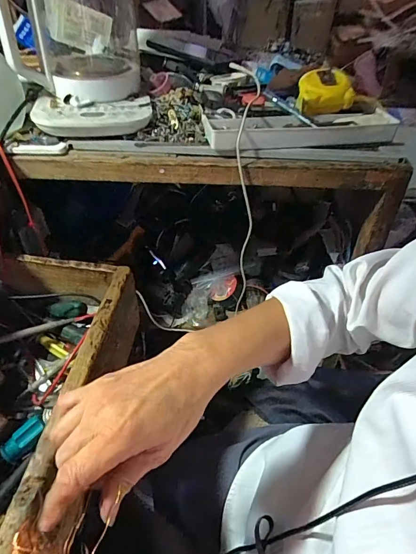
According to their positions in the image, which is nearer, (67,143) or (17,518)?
(17,518)

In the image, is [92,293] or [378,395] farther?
[92,293]

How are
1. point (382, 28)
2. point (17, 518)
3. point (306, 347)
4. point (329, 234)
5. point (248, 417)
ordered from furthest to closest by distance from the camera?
point (382, 28) > point (329, 234) > point (248, 417) > point (306, 347) > point (17, 518)

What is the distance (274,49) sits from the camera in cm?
73.8

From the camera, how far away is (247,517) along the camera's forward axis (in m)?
0.475

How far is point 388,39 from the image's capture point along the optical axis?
210.9cm

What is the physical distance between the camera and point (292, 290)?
15.86 inches

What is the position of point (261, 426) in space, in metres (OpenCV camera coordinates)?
(0.089, 0.249, 0.626)

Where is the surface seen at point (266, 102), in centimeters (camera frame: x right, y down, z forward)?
(8.6, -25.7, 55.6)

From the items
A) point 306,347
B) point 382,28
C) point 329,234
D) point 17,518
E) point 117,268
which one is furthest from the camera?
point 382,28

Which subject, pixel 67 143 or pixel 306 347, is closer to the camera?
pixel 306 347

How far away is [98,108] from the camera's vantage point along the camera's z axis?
1.788 feet

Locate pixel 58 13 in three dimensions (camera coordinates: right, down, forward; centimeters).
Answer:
(-24.5, -43.2, 61.8)

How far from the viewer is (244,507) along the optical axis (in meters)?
0.490

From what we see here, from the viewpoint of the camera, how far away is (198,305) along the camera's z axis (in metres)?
0.816

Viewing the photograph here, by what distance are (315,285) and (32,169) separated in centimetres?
41.2

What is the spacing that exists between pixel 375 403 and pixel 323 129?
14.57 inches

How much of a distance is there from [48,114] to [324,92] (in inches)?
15.29

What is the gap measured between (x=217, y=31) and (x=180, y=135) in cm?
189.7

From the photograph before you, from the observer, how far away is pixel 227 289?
81.4 centimetres

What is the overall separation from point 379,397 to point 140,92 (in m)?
0.552

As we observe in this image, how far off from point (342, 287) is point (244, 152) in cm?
23.3

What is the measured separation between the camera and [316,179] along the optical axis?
519 millimetres
